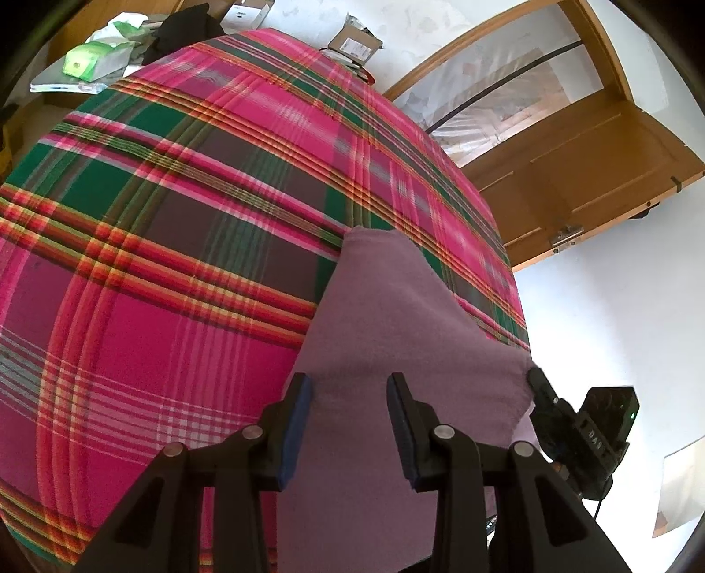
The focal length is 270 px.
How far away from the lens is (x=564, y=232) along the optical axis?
88.7 centimetres

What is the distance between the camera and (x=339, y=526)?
10.7cm

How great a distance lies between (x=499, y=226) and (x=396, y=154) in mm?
1152

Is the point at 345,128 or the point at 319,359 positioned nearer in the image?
the point at 319,359

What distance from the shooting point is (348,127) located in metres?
0.288

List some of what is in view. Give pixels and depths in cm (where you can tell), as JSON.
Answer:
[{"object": "mauve garment", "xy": [397, 335]}, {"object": "plaid bedspread", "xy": [176, 265], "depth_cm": 11.9}]

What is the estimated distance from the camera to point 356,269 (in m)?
0.185

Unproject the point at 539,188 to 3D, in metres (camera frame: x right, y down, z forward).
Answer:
(0.996, -0.627, 1.079)

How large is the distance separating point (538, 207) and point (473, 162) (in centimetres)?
79.7

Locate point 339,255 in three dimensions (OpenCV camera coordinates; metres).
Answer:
(-0.007, -0.039, 0.199)

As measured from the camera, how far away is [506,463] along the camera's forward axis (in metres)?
0.063

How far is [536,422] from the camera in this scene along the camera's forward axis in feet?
0.774

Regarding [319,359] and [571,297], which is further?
[571,297]

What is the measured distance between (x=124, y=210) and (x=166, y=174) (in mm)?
38

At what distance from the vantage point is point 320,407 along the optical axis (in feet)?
0.430

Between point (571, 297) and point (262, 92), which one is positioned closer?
point (262, 92)

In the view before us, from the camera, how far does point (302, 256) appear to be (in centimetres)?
17.6

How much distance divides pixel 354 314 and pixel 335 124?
25.0 centimetres
